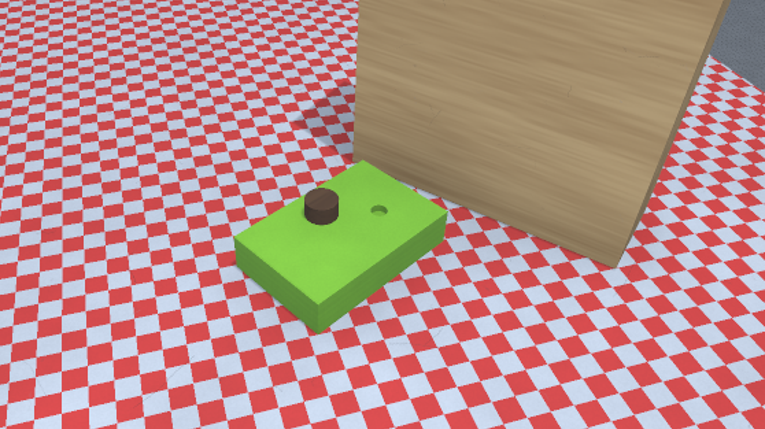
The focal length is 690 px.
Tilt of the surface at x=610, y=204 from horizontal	90 degrees
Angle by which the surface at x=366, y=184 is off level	0 degrees
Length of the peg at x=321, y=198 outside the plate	0.3 inches
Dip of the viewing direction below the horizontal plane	41 degrees
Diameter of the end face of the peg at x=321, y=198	0.5 inches
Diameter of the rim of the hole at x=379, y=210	0.3 inches
